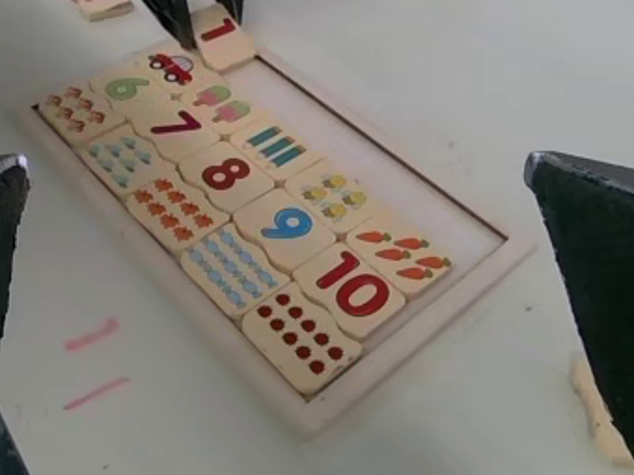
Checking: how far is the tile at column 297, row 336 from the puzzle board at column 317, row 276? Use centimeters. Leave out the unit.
2.8
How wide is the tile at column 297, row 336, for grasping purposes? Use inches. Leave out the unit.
1.4
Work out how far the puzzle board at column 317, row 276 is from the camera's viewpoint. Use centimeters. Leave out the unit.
27.3
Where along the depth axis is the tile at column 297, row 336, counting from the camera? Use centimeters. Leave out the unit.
25.4
